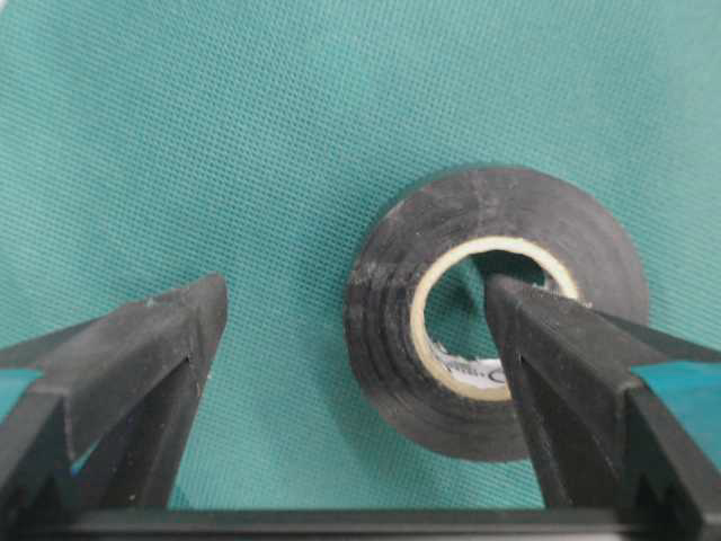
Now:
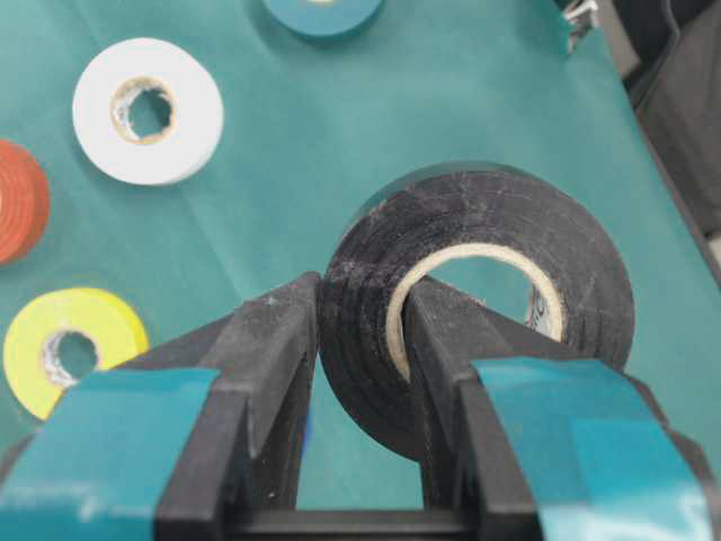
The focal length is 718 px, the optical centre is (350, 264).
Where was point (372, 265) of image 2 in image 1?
moved
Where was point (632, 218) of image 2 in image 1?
out of view
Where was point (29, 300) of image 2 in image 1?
out of view
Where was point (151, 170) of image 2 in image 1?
out of view
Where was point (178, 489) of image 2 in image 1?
on the gripper
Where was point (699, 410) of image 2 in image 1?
out of view
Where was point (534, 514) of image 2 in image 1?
on the gripper
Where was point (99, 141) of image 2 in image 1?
out of view
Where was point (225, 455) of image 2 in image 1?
on the gripper
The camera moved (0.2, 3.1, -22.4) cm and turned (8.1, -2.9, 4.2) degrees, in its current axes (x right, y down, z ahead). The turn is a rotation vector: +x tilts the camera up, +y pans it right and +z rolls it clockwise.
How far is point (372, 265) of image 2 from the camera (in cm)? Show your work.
Same point in image 1: it moved, so can't triangulate
Depth ≈ 14.3 cm
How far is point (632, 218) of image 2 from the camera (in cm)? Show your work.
Same point in image 1: out of view, so can't triangulate
Depth ≈ 38.7 cm
